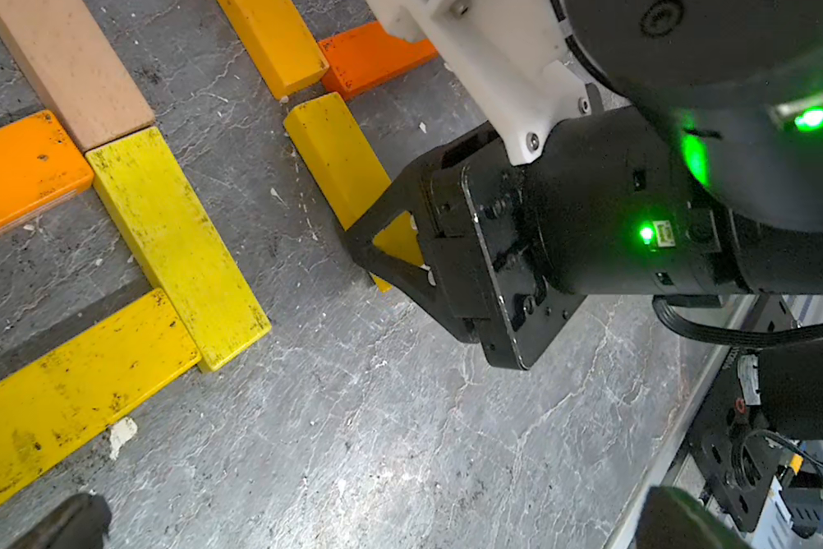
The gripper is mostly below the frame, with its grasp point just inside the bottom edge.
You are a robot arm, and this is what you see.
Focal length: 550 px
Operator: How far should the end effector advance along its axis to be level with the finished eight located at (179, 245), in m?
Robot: It's 0.121 m.
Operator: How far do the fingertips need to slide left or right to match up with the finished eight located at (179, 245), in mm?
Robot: Just about 74 mm left.
